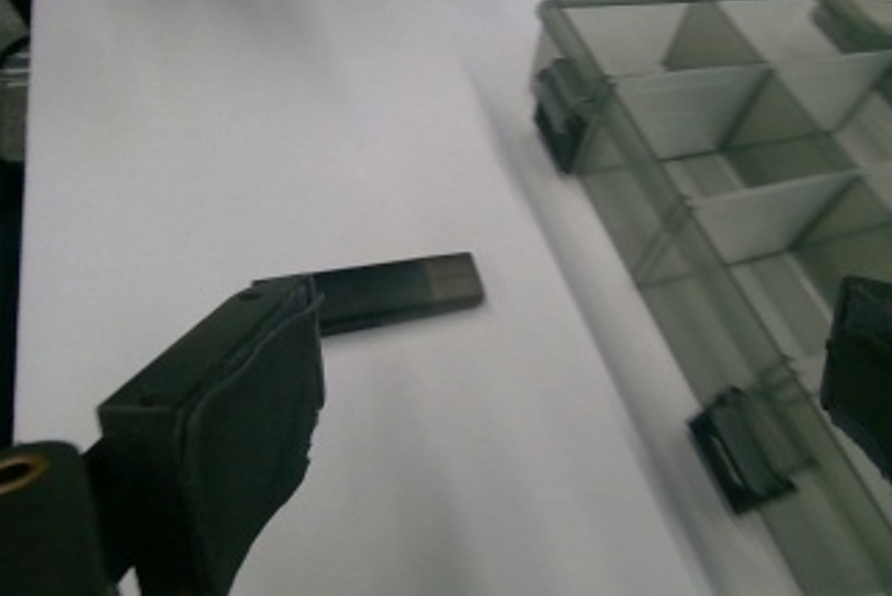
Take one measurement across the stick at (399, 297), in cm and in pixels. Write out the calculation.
Actual span ≈ 1.8 cm
Edges: (395, 261), (403, 321)
Span in pixels = √((403 - 395)² + (321 - 261)²) = 61 px
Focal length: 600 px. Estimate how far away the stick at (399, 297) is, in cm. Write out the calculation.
Distance from the camera = focal length · actual span / span in pixels = 600 · 1.8 / 61 = 17.7 cm
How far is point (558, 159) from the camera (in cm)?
20.7
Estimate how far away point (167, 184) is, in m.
0.181
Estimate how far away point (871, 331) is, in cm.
8.4
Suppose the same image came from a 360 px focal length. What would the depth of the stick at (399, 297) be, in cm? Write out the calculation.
Distance from the camera = focal length · actual span / span in pixels = 360 · 1.8 / 61 = 10.6 cm
